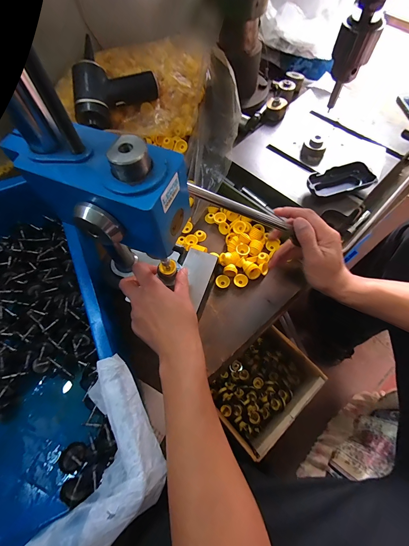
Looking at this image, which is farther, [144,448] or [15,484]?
[15,484]

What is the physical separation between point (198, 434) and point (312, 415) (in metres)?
0.621

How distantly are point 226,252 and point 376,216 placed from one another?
0.269m

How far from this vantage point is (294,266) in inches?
18.16

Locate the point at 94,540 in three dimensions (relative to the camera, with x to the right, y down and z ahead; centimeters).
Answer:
(-9.4, 22.8, 21.9)

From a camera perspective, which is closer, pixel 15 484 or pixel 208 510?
pixel 208 510

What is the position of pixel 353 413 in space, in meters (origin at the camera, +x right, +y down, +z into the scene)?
(0.355, 0.334, 0.612)

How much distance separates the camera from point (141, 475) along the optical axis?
0.237 metres

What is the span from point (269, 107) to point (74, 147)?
0.461 metres

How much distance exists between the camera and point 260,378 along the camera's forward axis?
0.640 meters

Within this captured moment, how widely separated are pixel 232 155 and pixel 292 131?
14.2 centimetres

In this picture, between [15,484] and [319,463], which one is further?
[319,463]

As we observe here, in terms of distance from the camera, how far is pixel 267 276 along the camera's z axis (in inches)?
17.93

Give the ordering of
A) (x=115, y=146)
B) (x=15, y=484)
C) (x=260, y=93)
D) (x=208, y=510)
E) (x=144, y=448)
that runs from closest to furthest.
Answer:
(x=115, y=146) → (x=208, y=510) → (x=144, y=448) → (x=15, y=484) → (x=260, y=93)

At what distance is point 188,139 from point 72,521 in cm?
59.1

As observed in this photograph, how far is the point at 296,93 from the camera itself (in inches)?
22.80

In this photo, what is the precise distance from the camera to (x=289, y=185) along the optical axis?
1.530 feet

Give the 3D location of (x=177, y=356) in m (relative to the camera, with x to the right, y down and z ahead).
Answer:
(-0.029, 0.089, 0.275)

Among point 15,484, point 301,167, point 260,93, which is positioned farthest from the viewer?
point 260,93

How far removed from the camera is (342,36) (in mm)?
328

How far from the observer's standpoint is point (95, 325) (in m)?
0.307

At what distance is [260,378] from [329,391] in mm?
272

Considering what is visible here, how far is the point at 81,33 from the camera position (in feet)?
1.653
